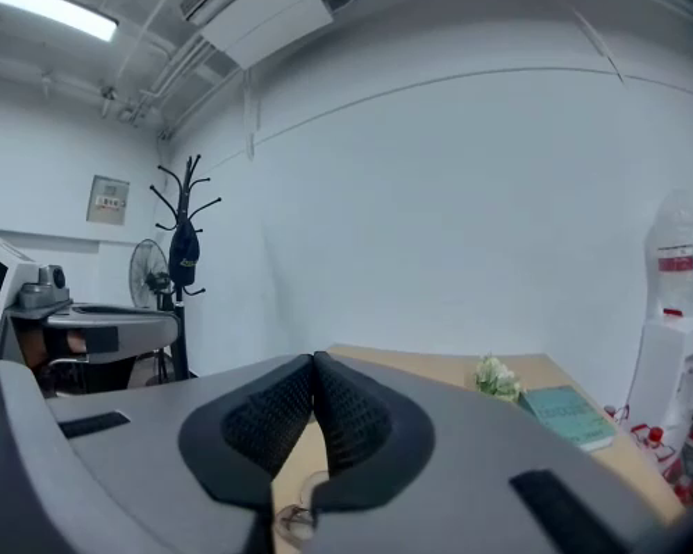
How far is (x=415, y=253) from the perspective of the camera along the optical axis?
42.21 inches

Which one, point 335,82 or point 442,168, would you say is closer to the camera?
point 442,168

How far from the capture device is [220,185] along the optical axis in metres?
1.709

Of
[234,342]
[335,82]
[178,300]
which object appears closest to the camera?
[178,300]

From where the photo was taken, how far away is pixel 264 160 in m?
1.466

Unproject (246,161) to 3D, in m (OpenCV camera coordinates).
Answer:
(-0.866, -1.018, 1.552)

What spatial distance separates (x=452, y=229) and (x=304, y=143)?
1134mm

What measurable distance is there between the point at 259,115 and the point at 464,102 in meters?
1.700

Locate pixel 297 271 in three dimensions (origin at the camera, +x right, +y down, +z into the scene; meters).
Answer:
(-0.317, -0.033, 1.357)

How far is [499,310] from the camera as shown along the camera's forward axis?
92.6cm

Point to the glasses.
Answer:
[297, 521]

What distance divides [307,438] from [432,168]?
1240 millimetres

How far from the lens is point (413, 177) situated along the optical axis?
1.054 meters

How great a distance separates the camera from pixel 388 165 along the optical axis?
110.1cm

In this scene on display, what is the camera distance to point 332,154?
123.3 cm

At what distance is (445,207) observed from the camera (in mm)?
1003

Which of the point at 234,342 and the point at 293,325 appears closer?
the point at 293,325

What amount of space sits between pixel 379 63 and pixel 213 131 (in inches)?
77.66
